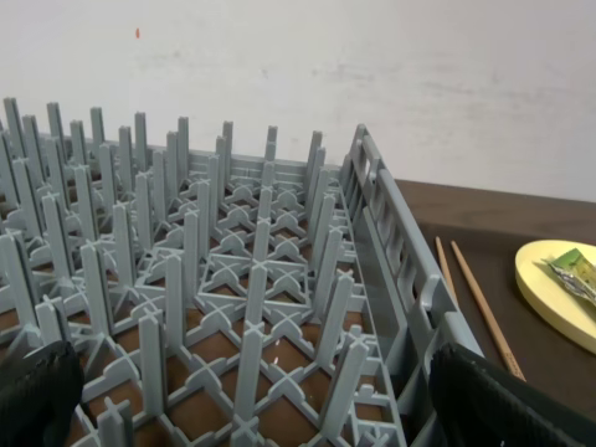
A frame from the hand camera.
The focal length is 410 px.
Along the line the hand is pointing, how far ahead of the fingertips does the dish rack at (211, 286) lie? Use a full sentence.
The forward offset of the dish rack at (211, 286) from the gripper's fingertips along the approach axis is 217 mm.

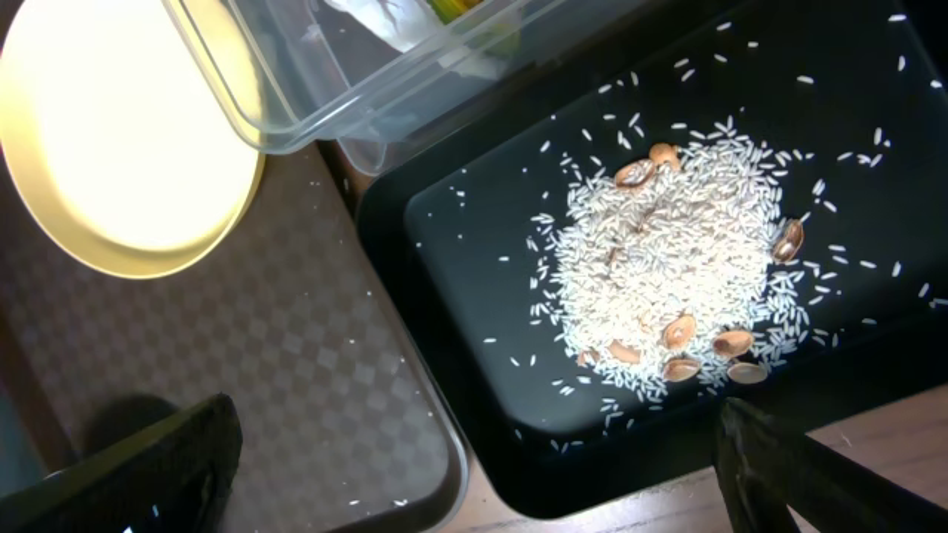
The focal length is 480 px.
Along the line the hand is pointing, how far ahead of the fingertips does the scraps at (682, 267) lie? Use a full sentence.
The forward offset of the scraps at (682, 267) from the gripper's fingertips along the approach axis is 145 mm.

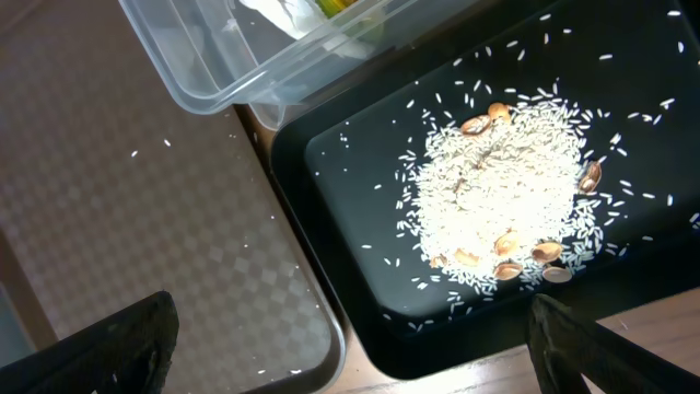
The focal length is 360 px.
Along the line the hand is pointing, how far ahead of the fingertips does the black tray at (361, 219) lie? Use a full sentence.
The forward offset of the black tray at (361, 219) from the gripper's fingertips along the approach axis is 160 mm.

